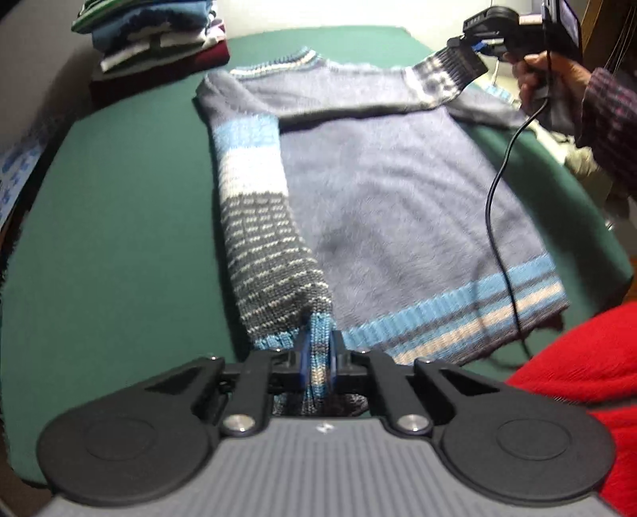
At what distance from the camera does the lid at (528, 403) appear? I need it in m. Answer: I'd need a view that shows the lid, and this one doesn't.
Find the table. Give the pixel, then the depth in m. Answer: (119, 238), 0.240 metres
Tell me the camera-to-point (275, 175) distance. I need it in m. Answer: around 0.230 metres
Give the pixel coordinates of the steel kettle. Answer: I can't see the steel kettle here.
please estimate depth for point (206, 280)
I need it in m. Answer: around 0.223 metres
